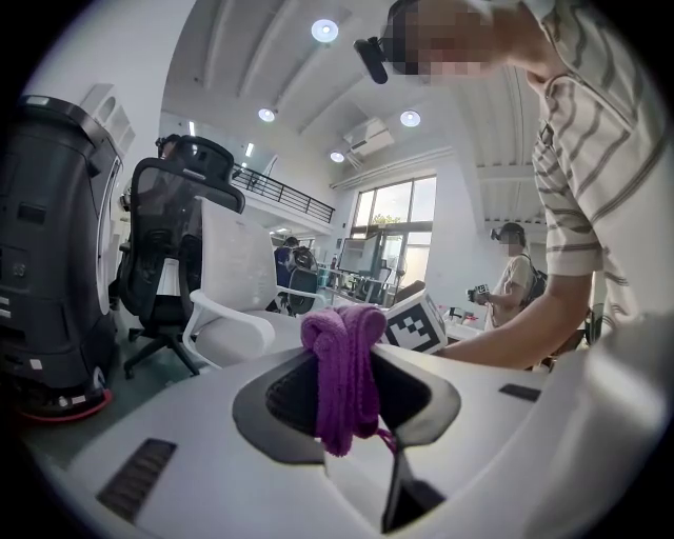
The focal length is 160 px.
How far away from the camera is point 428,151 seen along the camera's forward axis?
345.3cm

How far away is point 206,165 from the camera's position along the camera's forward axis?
0.458m

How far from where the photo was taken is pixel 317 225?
631.8 cm

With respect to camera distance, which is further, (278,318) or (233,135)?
(233,135)

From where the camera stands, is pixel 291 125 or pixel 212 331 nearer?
pixel 212 331

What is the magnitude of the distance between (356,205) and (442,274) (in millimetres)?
4180

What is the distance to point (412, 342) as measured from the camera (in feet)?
0.500

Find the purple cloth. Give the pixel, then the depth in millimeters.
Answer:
[341, 370], 76 millimeters

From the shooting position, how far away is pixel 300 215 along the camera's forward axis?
5.791m

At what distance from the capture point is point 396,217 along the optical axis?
4.962m

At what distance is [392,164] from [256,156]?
4.850 m

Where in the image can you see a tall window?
(398, 216)

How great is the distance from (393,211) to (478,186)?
3458 millimetres

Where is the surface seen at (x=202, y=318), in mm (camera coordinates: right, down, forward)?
(-456, 167, 423)

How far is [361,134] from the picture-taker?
3.867 m

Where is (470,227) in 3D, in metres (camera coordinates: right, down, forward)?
(3.002, -0.934, 3.007)

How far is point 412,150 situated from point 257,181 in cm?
523.4

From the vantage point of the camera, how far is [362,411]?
0.240 ft
